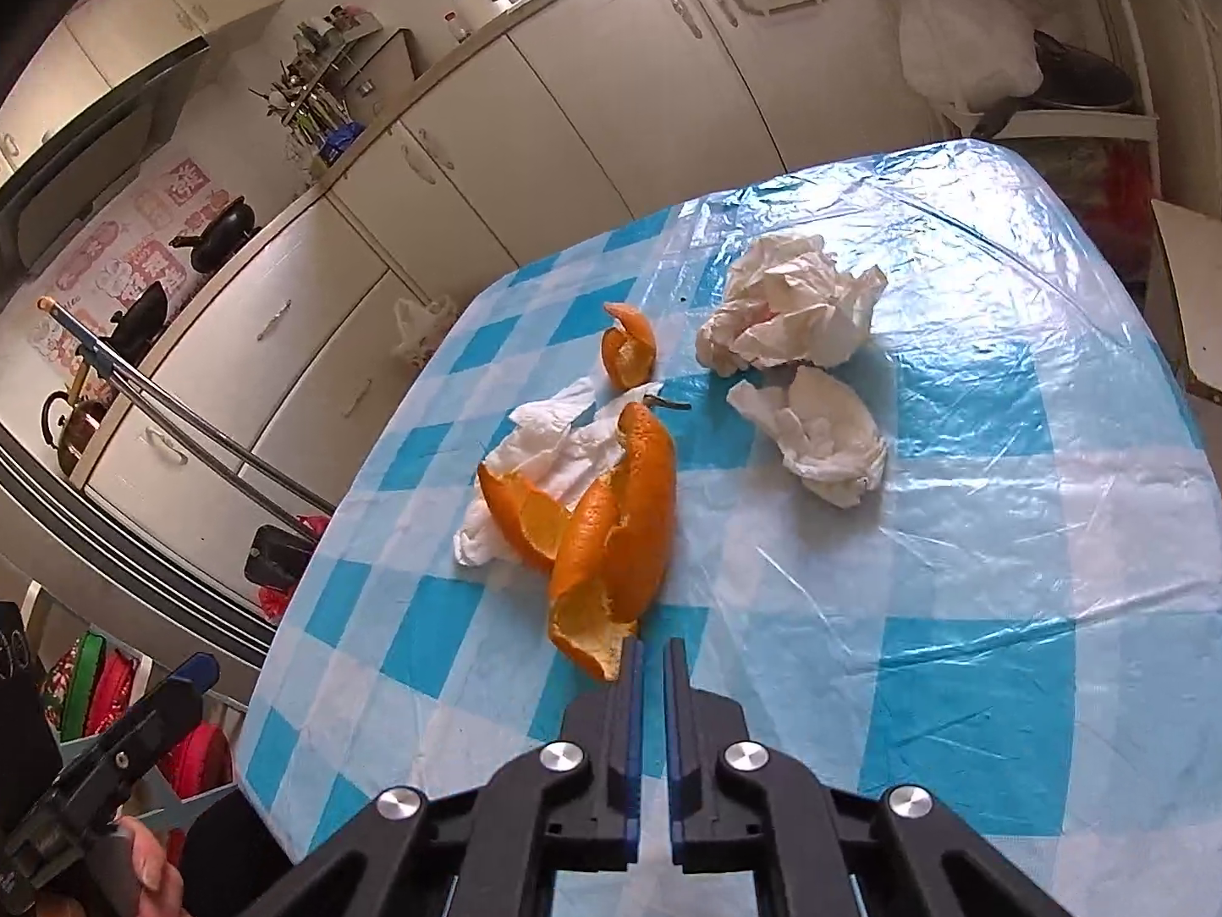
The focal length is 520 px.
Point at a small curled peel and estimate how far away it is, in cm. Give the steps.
Location: (630, 351)
Endpoints: (600, 347), (657, 347)
Apparent size = 657 - 600 = 57 px
True size ≈ 2.9 cm
Depth = focal length · true size / apparent size = 520 · 2.9 / 57 = 26.5 cm
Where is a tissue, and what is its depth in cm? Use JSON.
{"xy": [553, 444], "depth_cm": 22.5}
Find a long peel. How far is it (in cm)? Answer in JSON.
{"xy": [621, 521], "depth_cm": 17.3}
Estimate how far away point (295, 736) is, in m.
0.236
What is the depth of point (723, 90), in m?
0.725
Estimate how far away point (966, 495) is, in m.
0.142
